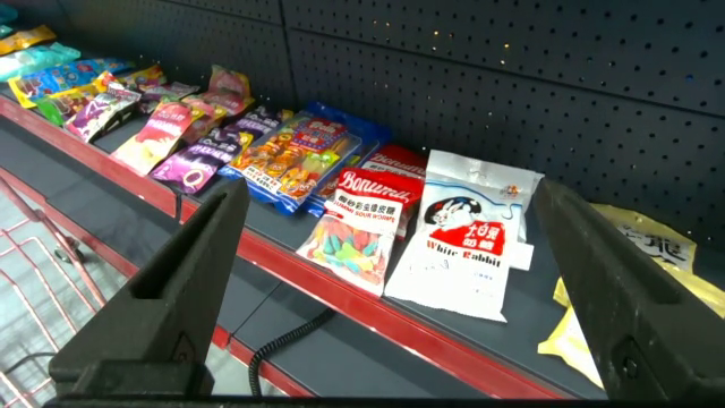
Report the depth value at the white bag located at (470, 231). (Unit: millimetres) 451 mm
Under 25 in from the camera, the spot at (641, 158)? yep
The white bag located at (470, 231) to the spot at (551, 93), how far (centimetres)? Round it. 21 cm
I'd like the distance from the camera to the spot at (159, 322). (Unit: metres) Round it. 0.07 m
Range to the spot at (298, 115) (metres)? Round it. 0.68 m
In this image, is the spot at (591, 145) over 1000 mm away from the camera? nope
